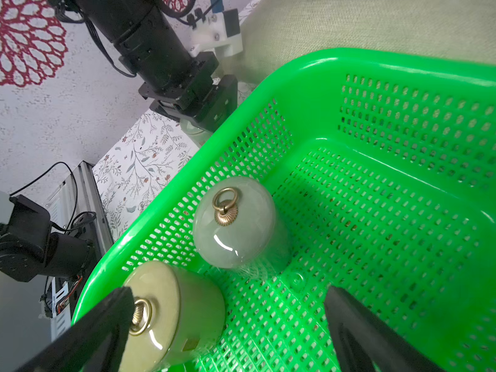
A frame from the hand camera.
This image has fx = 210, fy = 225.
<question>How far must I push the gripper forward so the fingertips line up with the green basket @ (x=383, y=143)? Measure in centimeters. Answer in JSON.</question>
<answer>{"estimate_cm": 15.7}</answer>
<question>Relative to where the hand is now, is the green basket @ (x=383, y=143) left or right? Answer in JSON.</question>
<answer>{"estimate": "right"}</answer>
